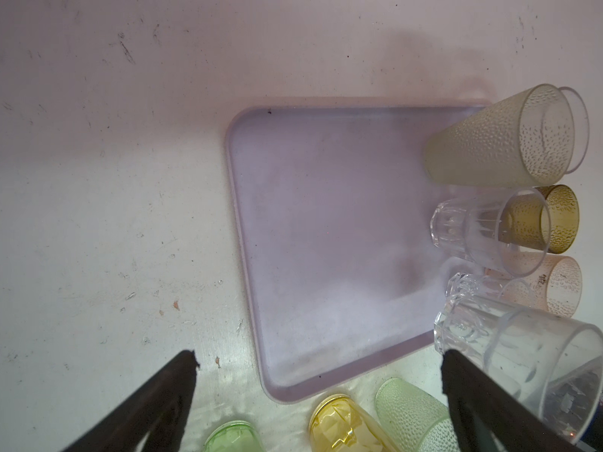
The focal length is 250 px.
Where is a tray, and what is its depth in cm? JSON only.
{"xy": [347, 271], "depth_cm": 27.9}
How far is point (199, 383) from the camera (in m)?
0.23
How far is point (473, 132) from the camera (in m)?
0.24
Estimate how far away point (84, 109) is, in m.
0.19
